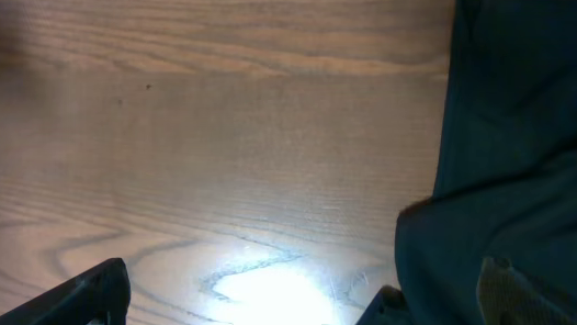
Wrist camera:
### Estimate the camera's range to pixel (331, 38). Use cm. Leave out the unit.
35.9

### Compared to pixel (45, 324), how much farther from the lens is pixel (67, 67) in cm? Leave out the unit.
35.6

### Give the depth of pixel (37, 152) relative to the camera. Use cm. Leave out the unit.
42.6

